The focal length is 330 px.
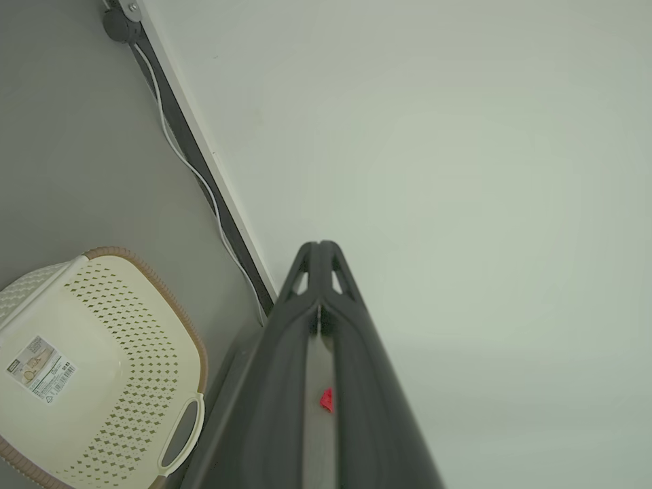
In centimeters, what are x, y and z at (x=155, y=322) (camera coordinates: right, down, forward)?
(-24.0, 11.0, 45.5)

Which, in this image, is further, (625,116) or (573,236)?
(573,236)

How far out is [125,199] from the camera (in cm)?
51.8

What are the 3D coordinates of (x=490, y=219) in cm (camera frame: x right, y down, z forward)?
(32.3, -4.9, 67.3)

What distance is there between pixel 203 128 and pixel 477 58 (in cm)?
48.8

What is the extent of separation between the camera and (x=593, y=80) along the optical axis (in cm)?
48.6

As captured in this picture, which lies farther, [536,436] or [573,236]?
[536,436]

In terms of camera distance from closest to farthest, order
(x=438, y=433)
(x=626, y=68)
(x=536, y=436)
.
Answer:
(x=626, y=68) < (x=536, y=436) < (x=438, y=433)

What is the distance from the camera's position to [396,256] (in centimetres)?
77.8

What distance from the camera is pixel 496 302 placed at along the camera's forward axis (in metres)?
0.811

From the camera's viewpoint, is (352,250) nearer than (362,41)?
No

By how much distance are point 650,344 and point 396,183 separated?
73.6 centimetres

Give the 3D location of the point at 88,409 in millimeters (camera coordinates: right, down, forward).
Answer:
(-320, 224, 426)

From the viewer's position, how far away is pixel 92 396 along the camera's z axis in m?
0.434

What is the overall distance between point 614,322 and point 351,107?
77.4 centimetres

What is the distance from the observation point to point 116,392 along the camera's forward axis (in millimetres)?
465

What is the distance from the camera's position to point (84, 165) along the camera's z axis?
0.455 meters

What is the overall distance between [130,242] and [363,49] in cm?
48.1

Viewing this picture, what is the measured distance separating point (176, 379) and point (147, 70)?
525 millimetres

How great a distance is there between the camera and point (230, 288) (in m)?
0.777

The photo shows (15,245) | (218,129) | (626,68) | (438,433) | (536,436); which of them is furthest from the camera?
(438,433)

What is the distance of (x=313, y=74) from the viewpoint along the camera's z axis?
541mm

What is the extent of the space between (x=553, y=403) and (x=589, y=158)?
2.601ft
